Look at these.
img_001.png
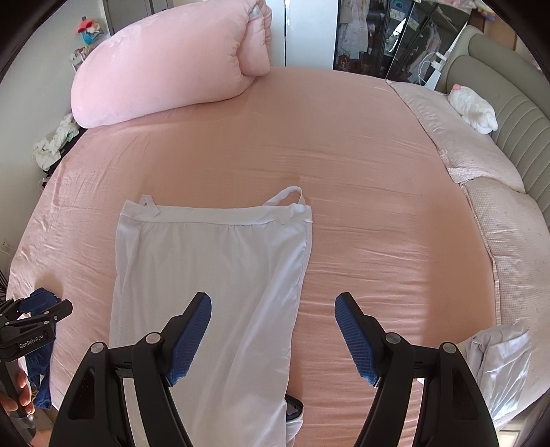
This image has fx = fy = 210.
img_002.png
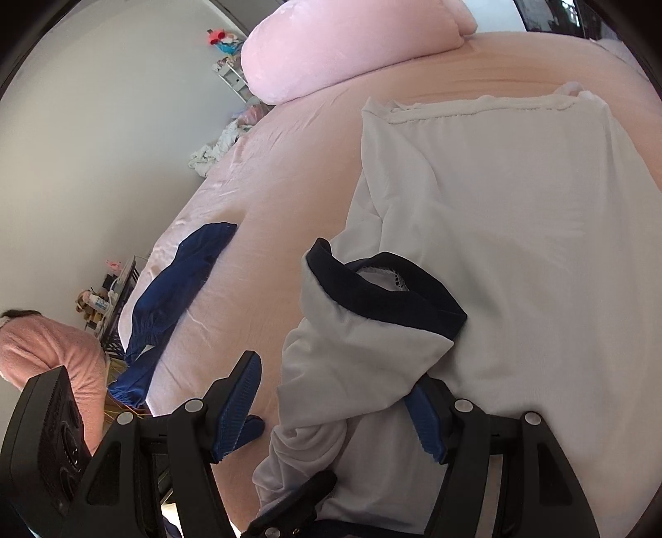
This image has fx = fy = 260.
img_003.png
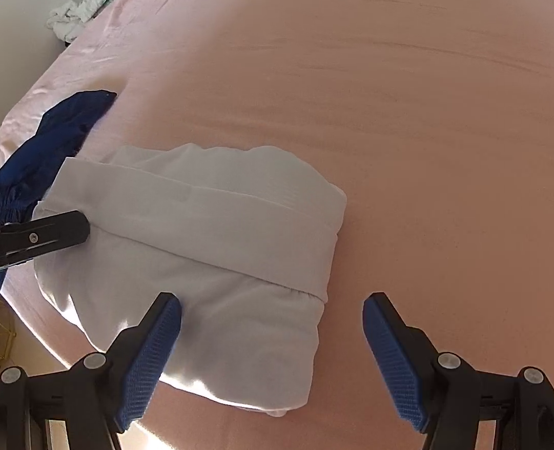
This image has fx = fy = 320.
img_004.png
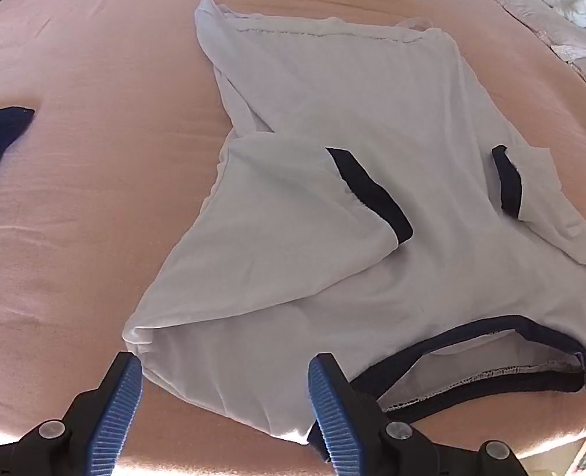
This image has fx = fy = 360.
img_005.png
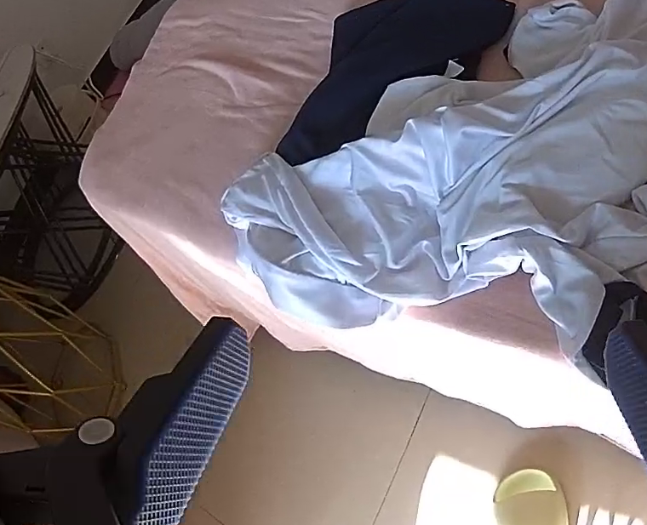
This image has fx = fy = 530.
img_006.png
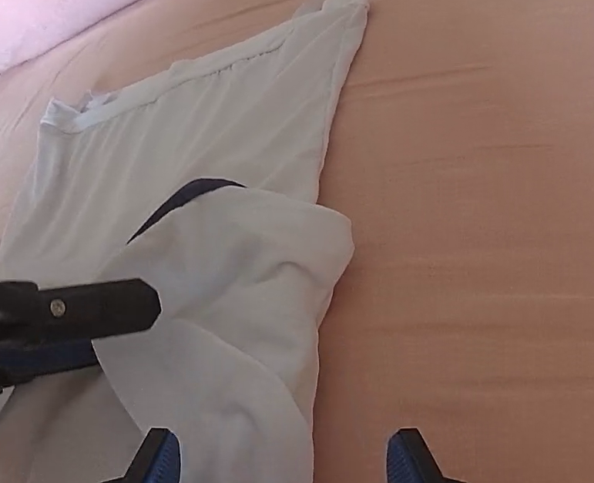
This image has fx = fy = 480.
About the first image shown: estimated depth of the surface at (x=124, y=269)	30.0 centimetres
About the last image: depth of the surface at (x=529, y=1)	30.6 centimetres
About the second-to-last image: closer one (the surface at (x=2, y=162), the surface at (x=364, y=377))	The surface at (x=364, y=377)
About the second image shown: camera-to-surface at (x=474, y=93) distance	24.2 centimetres
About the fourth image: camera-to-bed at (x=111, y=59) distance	35.5 centimetres
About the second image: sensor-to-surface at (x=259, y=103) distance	179.7 centimetres
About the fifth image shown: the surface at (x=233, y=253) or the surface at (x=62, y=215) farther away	The surface at (x=62, y=215)
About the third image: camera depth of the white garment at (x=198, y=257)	13.6 centimetres
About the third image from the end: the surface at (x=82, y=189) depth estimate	23.3 centimetres
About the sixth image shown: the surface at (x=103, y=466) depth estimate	15.9 centimetres
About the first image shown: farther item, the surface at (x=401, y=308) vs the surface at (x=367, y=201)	The surface at (x=367, y=201)
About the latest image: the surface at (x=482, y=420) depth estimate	14.1 centimetres
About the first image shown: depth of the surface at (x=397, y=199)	37.3 centimetres
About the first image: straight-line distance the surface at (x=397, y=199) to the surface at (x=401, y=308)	21.7 centimetres
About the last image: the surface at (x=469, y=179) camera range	21.3 centimetres
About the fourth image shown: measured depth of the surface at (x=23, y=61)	37.0 centimetres
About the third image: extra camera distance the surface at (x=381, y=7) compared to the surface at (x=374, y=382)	15.2 centimetres
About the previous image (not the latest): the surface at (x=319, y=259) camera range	35.9 centimetres
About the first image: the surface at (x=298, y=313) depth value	28.1 centimetres
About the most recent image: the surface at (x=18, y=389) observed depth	19.3 centimetres
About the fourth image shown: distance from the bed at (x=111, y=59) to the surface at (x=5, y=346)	35.0 centimetres
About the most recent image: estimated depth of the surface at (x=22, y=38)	86.3 centimetres
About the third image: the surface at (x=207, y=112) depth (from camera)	28.3 centimetres
